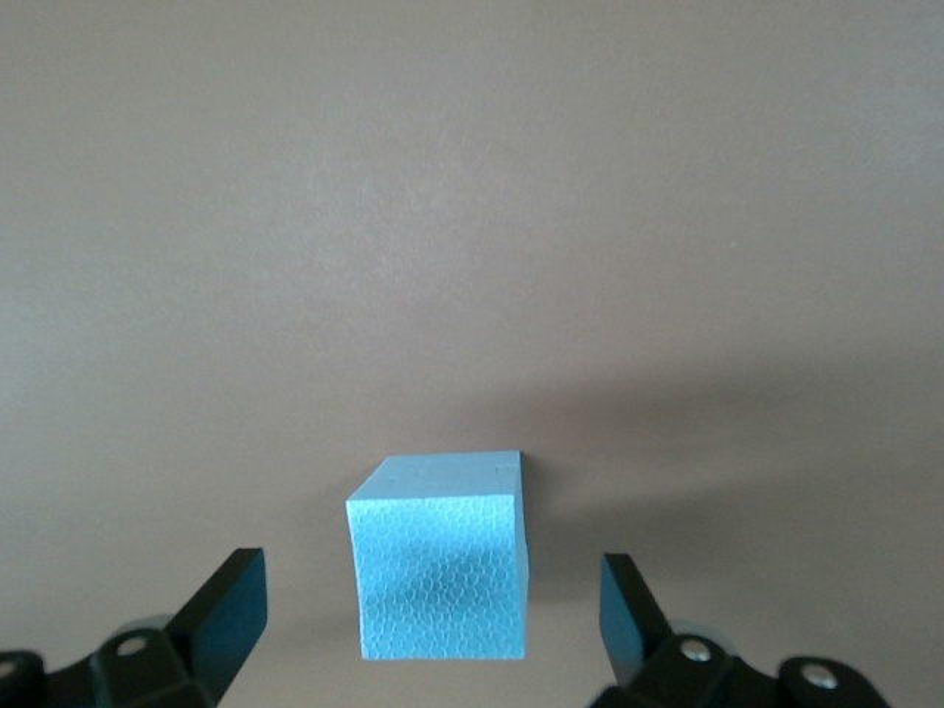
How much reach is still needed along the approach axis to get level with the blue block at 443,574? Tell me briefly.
Around 28 millimeters to go.
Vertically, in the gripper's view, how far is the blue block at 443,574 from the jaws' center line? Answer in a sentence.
It's 18 millimeters down.
